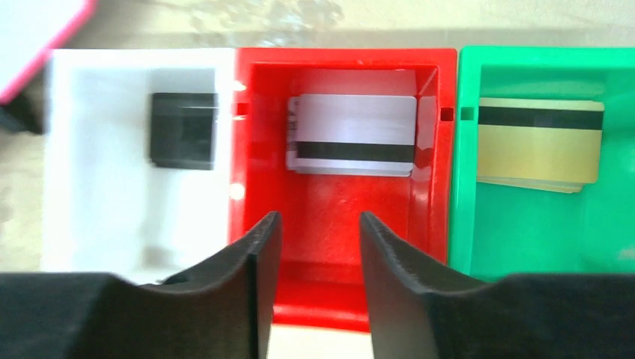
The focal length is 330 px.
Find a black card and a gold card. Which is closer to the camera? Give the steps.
Black card: at (185, 131), depth ≈ 25.8 cm
Gold card: at (539, 143), depth ≈ 22.0 cm
Depths: 22.0 < 25.8
Closer to the camera: gold card
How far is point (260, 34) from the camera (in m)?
0.263
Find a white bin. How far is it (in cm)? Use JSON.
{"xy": [96, 209], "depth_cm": 22.5}
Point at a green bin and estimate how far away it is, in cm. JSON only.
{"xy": [524, 224], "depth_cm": 23.6}
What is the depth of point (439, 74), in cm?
17.0
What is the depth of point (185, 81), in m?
0.225
